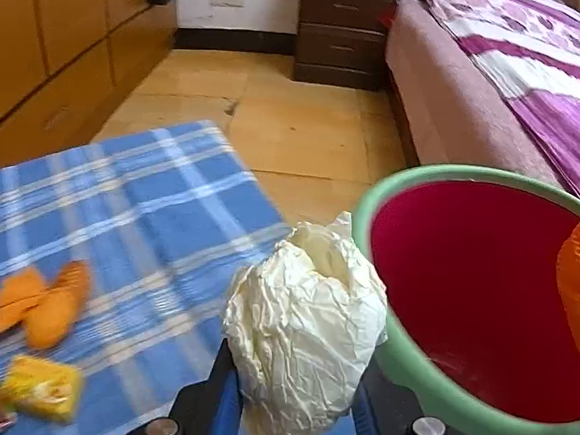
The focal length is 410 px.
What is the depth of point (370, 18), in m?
1.544
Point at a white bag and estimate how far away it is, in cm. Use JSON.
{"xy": [304, 315], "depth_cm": 9.6}
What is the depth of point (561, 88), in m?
0.815
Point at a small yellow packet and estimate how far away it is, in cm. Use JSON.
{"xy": [43, 387], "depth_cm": 17.1}
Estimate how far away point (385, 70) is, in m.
1.711
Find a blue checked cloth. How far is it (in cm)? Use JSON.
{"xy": [163, 212], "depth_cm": 29.3}
